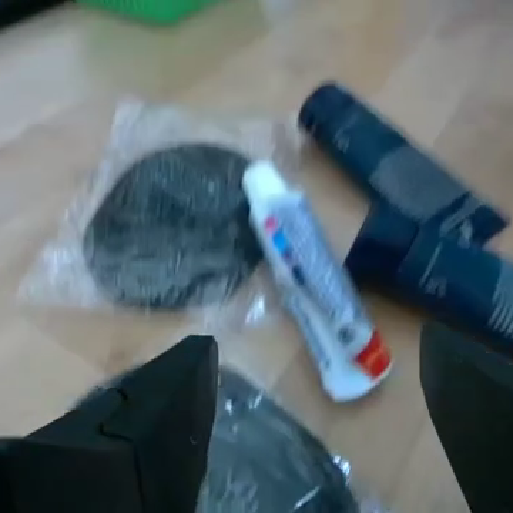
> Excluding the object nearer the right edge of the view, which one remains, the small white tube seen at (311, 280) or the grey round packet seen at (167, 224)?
the grey round packet
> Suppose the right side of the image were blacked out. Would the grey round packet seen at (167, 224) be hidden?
no
